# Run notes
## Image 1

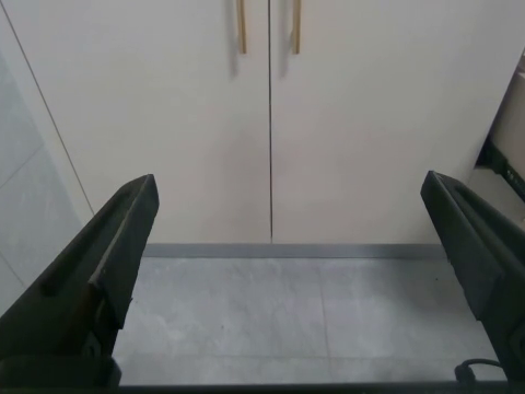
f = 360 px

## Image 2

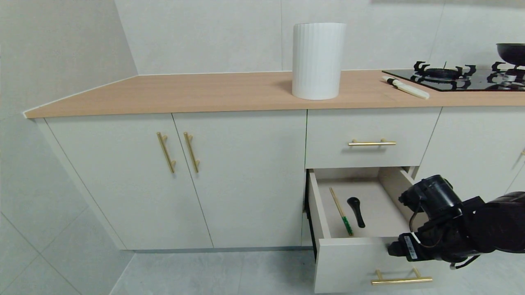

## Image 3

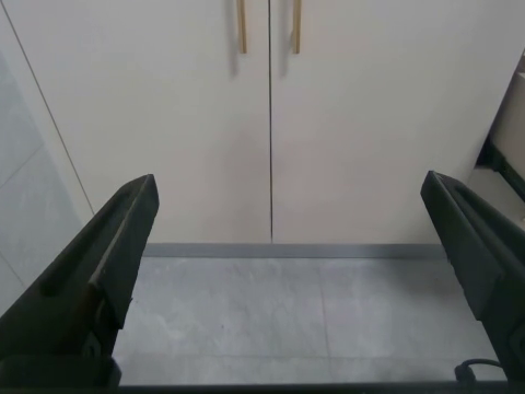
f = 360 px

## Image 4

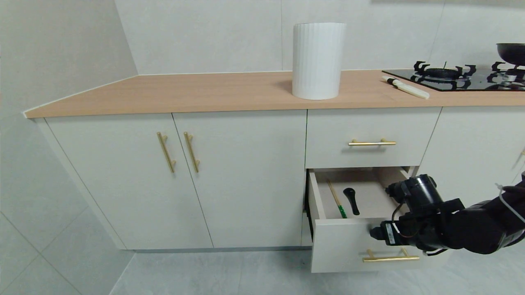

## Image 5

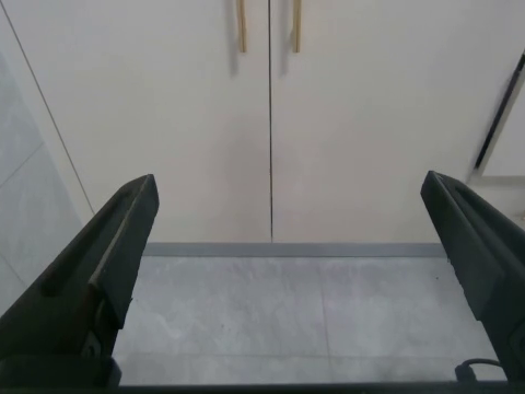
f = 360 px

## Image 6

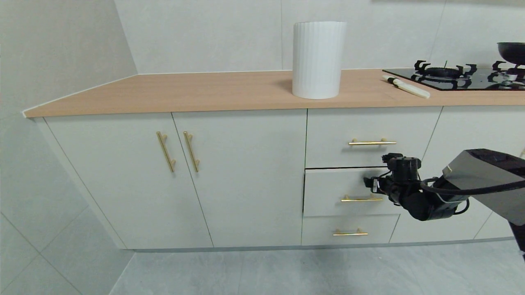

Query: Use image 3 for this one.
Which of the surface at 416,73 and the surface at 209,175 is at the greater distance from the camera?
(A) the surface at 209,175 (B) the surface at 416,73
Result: A
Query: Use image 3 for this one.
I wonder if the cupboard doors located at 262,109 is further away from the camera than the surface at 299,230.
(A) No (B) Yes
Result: A
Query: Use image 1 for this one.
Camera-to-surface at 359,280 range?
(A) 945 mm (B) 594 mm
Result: A
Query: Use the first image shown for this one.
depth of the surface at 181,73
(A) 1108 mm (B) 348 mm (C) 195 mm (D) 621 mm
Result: D
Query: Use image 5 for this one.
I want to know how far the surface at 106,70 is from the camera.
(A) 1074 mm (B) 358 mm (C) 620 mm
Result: C
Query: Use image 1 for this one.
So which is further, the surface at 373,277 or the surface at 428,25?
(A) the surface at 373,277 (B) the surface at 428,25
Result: A
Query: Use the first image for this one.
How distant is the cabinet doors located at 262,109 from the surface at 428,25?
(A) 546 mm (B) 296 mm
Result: B
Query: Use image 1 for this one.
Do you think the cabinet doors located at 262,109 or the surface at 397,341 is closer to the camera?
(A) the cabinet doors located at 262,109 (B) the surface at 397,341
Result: A
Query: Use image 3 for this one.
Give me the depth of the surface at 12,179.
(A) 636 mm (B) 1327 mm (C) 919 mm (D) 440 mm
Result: A
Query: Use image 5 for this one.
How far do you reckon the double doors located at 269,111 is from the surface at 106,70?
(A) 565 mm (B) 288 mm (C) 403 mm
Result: B
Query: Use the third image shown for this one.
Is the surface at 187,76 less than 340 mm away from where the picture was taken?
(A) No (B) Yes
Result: A
